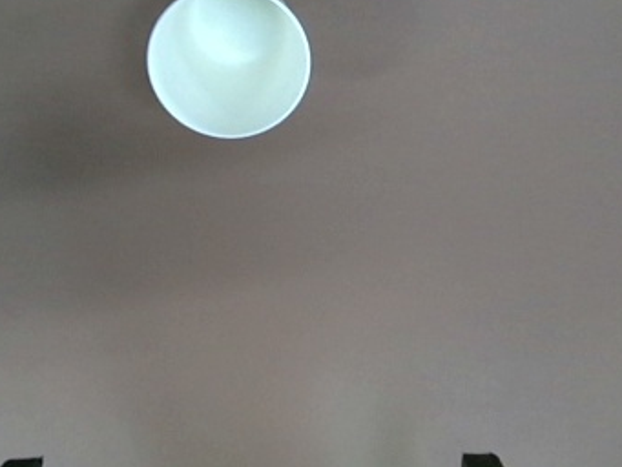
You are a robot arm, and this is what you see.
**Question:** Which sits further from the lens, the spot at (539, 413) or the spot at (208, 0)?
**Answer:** The spot at (539, 413)

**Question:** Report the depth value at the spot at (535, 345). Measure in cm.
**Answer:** ~53.9 cm

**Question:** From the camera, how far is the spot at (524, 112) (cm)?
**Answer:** ~43.8 cm

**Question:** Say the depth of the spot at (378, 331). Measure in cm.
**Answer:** ~52.3 cm

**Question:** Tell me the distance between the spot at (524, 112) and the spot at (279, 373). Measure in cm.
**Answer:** ~25.9 cm

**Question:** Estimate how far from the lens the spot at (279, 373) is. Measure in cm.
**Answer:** ~53.9 cm

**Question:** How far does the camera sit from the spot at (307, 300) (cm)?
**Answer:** ~50.4 cm

